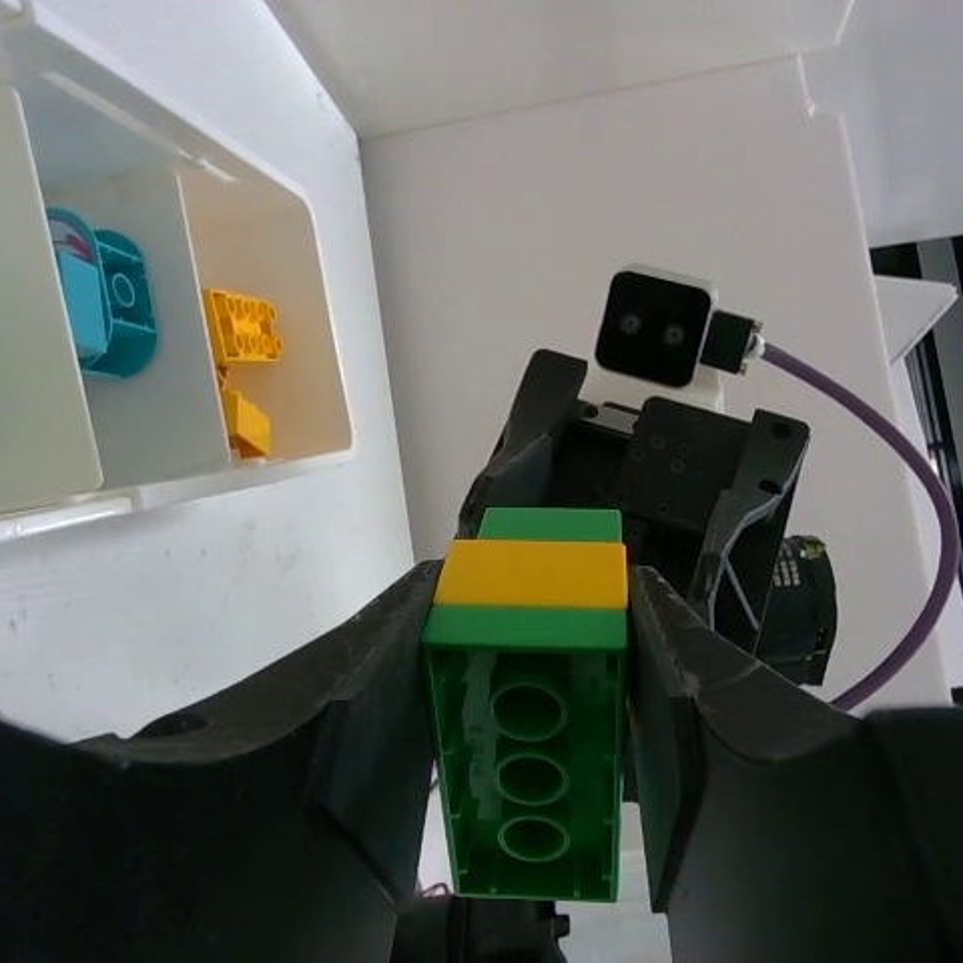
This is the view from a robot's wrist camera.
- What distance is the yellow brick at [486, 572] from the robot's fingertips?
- 0.7in
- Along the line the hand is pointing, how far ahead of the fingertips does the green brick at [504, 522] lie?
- 0.5in
